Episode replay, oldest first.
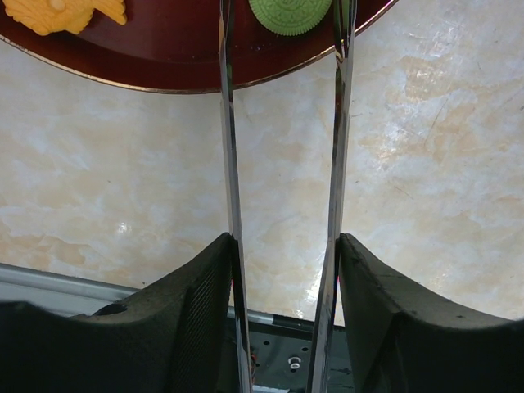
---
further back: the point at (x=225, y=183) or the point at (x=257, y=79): The point at (x=225, y=183).
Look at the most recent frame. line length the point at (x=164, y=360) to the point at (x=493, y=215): 28.4 centimeters.
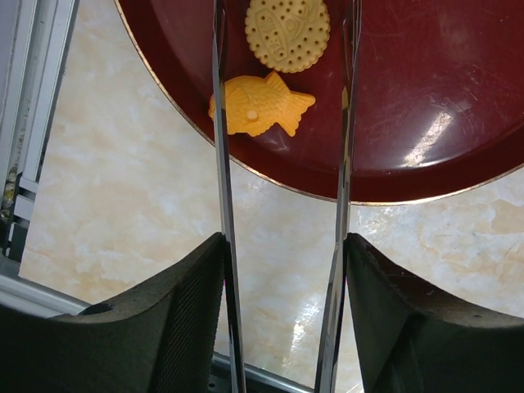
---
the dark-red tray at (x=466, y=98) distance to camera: 21.3 centimeters.
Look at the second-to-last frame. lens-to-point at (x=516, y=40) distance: 19.4 centimeters.
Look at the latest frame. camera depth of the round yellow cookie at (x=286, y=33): 19.6 centimeters.
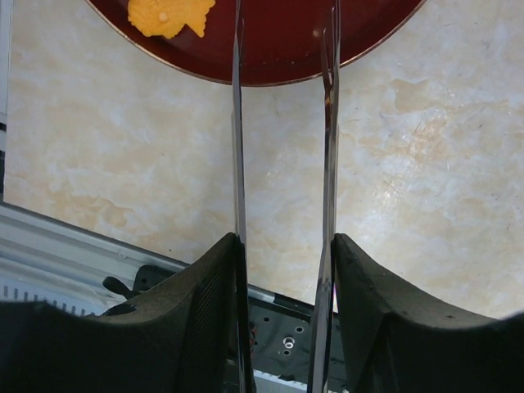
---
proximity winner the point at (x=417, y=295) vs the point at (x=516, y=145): The point at (x=417, y=295).
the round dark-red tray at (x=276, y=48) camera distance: 28.0 centimeters.
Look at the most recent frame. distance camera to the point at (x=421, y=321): 6.1 centimeters.
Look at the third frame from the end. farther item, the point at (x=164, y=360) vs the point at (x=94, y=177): The point at (x=94, y=177).
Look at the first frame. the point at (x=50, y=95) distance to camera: 22.8 centimeters.
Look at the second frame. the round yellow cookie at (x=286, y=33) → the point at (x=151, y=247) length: 19.1 centimeters.
